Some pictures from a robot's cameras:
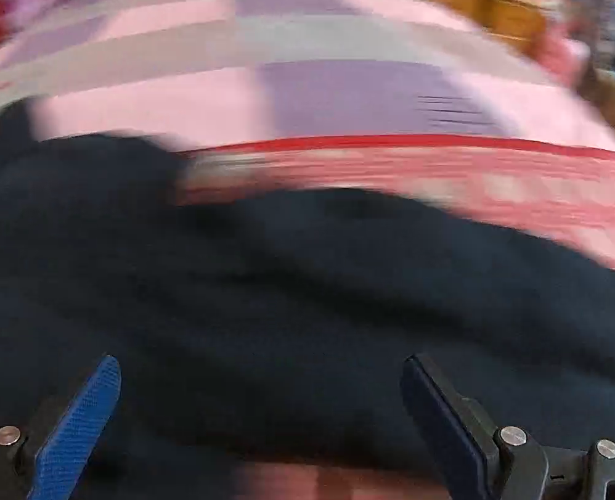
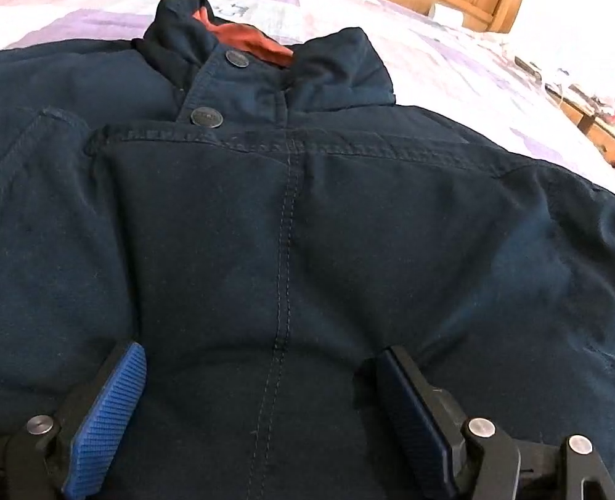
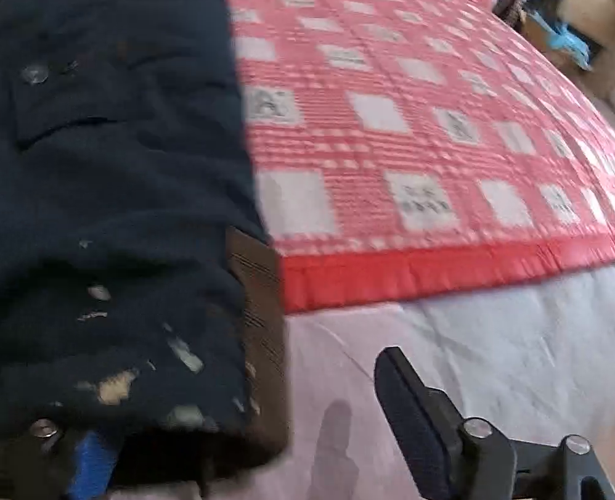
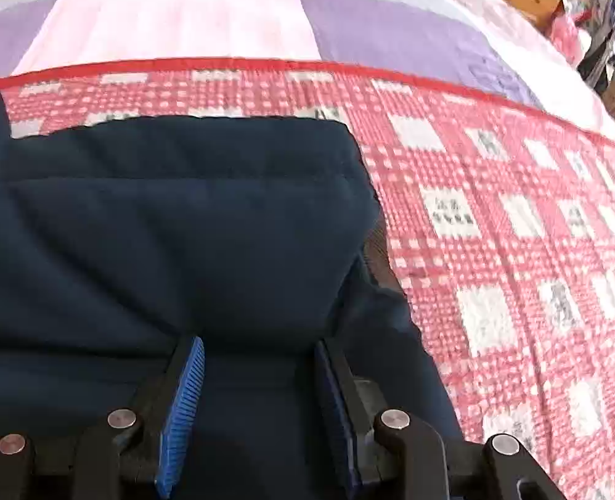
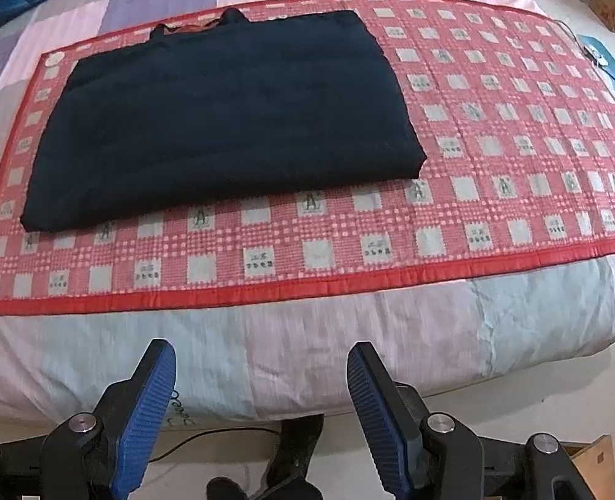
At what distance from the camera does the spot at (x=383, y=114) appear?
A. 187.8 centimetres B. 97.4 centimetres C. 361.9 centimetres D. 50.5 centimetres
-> D.
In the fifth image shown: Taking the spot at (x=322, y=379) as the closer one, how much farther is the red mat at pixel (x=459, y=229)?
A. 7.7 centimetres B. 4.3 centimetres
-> A.
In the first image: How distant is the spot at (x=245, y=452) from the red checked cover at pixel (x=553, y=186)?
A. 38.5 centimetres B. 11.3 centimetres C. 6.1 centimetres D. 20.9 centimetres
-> A.
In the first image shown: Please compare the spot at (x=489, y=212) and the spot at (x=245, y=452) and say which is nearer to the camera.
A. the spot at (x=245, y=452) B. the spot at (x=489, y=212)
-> A.
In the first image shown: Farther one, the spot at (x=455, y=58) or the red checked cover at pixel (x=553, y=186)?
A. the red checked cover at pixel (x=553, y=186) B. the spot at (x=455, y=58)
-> B.
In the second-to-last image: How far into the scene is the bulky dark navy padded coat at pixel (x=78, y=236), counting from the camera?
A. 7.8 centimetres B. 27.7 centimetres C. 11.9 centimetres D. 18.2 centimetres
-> C.
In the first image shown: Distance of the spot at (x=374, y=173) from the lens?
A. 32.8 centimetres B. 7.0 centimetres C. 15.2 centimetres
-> A.
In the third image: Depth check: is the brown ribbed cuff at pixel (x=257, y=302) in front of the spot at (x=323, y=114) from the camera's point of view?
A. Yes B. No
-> A.
